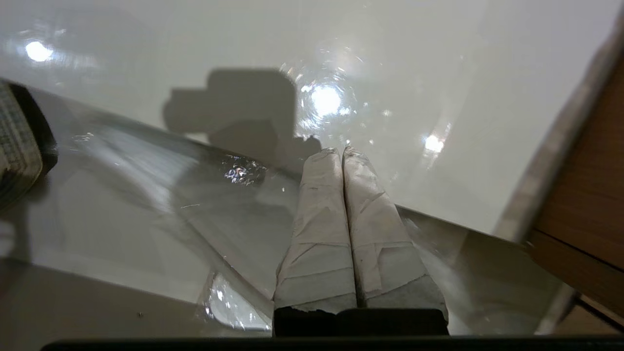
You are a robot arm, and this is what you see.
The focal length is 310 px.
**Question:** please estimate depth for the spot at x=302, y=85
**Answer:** 0.175 m

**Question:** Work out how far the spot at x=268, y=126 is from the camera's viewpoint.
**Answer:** 0.177 m

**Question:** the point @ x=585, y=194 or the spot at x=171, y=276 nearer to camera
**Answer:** The point @ x=585, y=194

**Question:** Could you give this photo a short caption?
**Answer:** Taped gripper over a shiny surface

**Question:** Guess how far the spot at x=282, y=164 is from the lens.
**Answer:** 0.185 m

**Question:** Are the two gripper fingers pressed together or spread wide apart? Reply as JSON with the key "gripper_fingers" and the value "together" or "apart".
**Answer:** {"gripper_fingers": "together"}

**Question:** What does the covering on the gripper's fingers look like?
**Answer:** Whitish, wrinkled, tape-like wrapping

